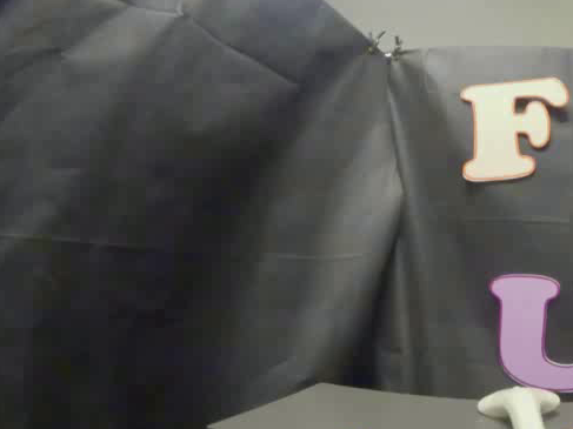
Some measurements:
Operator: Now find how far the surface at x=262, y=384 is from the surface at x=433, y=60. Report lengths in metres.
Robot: The surface at x=433, y=60 and the surface at x=262, y=384 sit about 0.991m from each other.
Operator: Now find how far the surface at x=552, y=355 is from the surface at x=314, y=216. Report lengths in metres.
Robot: The surface at x=314, y=216 and the surface at x=552, y=355 sit about 0.566m from each other.
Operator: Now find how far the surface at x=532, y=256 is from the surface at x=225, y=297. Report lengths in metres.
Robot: The surface at x=225, y=297 and the surface at x=532, y=256 sit about 0.594m from each other.
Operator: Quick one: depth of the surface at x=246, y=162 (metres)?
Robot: The estimated depth of the surface at x=246, y=162 from the camera is 0.643m.
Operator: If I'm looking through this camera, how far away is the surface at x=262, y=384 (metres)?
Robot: The surface at x=262, y=384 lies at roughly 0.586m from the camera.
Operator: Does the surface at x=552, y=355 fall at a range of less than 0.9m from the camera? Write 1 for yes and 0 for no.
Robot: 1
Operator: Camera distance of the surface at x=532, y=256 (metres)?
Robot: Looking through the camera, the surface at x=532, y=256 is about 0.651m away.
